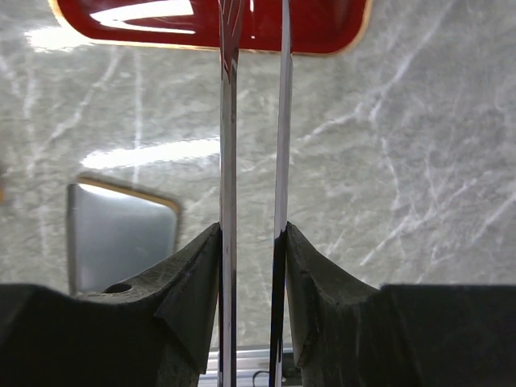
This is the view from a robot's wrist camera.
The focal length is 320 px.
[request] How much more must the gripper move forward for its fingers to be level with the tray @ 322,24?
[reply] 18.5 cm in the pointing direction.
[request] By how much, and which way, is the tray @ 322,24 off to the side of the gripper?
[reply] About 5.1 cm to the right.
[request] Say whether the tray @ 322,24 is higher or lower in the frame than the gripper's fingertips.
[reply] The tray @ 322,24 is higher in the frame.
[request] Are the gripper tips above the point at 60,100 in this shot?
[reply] No.
